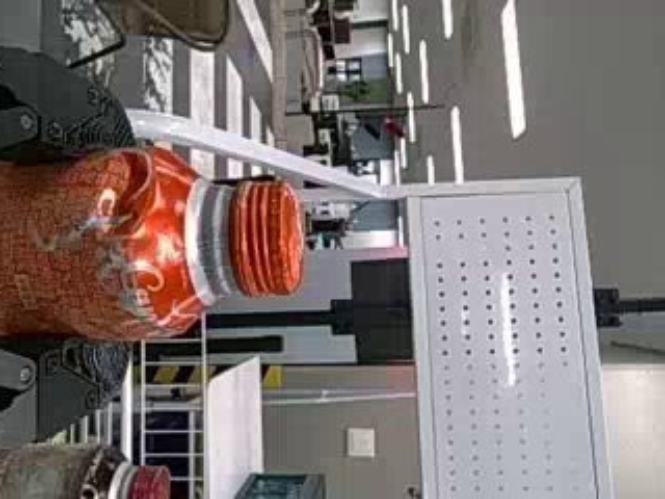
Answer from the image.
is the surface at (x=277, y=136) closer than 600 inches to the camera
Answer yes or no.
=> yes
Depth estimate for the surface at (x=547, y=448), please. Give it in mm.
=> roughly 495 millimetres
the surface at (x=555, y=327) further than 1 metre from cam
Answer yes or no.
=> no
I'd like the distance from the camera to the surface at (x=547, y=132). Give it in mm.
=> roughly 3533 millimetres
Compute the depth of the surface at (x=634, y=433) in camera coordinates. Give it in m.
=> roughly 1.961 metres
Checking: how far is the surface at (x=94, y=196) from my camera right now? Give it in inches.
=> roughly 4.5 inches
